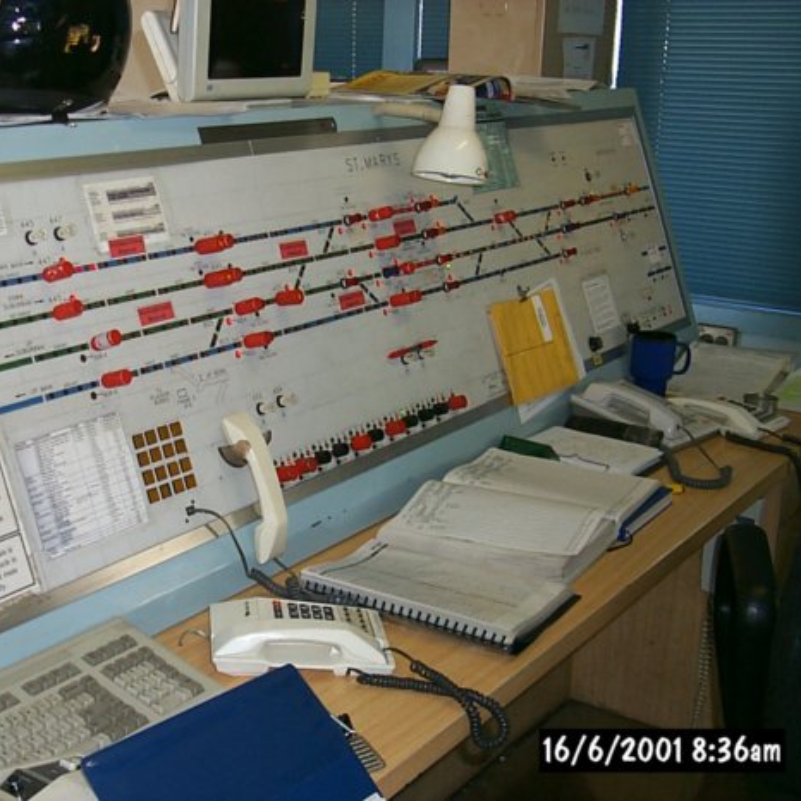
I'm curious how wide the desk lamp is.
approx. 0.14 meters
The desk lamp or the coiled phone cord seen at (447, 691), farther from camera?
the desk lamp
